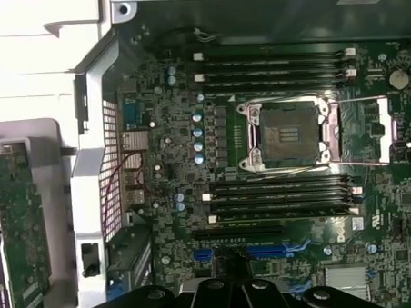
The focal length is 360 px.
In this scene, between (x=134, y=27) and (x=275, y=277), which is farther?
(x=275, y=277)

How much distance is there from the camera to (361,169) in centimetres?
36.0

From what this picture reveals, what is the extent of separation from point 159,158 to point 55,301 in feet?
0.57

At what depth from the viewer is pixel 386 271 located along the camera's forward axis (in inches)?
14.38

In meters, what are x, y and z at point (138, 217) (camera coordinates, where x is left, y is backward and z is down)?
(0.066, -0.356, 0.063)

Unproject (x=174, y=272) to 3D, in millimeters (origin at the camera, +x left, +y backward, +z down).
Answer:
(31, -365, 120)

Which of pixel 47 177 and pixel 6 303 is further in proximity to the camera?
pixel 47 177

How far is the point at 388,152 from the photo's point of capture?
30.4cm

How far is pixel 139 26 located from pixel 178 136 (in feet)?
0.40

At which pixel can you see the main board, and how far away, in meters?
(188, 153), 0.359 meters

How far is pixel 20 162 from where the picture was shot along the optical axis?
0.33 meters

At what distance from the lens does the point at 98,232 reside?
210 mm

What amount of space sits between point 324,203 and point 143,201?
180 millimetres

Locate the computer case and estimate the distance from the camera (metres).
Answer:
[288, 12], 0.251 metres

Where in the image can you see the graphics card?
(20, 233)

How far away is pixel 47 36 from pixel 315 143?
296mm

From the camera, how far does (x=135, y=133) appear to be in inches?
12.88

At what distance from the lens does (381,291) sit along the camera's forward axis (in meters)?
0.37

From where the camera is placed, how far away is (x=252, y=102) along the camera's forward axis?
0.36 meters

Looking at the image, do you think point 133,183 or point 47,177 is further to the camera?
point 47,177
